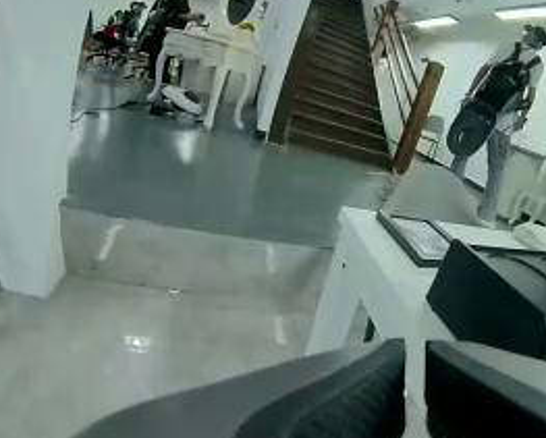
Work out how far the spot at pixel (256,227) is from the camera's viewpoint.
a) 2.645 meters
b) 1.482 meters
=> b
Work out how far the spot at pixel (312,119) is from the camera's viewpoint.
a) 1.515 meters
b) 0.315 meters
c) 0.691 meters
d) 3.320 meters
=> d
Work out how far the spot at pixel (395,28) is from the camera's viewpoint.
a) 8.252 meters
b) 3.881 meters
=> b
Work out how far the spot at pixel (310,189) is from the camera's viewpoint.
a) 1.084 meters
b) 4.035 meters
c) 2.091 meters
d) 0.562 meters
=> c
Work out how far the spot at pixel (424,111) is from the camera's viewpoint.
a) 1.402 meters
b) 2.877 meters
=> b
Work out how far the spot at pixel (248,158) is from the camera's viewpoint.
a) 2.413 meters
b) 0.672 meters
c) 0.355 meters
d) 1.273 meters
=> a
